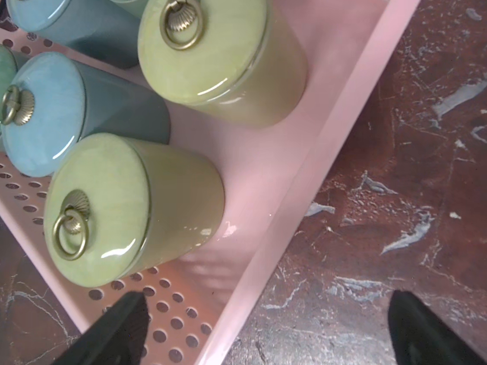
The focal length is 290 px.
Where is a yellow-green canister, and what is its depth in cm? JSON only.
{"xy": [97, 212], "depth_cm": 15.5}
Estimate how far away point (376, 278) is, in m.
0.184
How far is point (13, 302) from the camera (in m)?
0.318
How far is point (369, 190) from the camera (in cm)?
19.2
